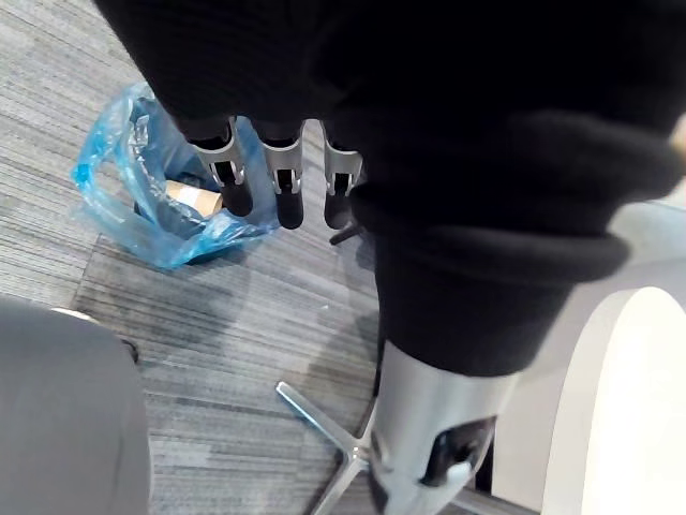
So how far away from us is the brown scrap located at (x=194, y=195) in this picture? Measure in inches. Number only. 24.1
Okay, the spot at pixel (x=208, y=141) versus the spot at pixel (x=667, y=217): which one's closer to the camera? spot at pixel (x=208, y=141)
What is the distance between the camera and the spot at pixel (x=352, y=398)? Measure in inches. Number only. 29.6
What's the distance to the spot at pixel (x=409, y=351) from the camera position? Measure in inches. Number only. 2.4
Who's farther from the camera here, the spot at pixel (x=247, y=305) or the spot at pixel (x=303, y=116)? spot at pixel (x=247, y=305)
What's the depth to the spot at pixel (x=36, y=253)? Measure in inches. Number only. 19.0
